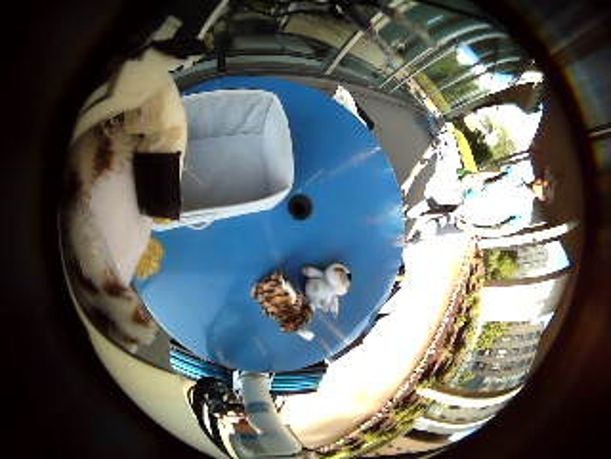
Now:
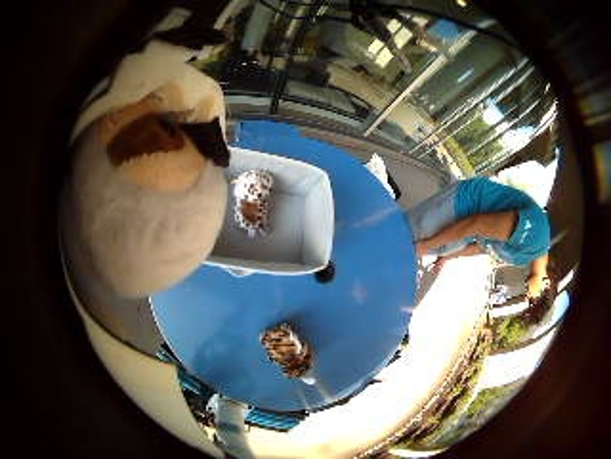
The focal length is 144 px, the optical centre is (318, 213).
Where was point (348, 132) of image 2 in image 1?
[308, 73]
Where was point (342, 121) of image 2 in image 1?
[300, 62]
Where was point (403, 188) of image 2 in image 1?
[376, 120]
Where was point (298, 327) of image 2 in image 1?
[289, 274]
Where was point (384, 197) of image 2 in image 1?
[354, 125]
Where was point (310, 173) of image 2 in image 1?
[258, 99]
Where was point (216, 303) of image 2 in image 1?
[197, 271]
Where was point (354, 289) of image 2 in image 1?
[338, 220]
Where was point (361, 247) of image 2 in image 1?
[337, 176]
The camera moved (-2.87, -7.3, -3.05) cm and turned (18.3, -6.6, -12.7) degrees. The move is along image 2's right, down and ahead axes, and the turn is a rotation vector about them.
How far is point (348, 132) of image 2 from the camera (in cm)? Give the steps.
Match in image 1: (308, 73)
Lens distortion: too large to triangulate
Depth ≈ 157.5 cm
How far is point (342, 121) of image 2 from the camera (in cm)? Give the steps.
Match in image 1: (300, 62)
Lens distortion: too large to triangulate
Depth ≈ 159.4 cm
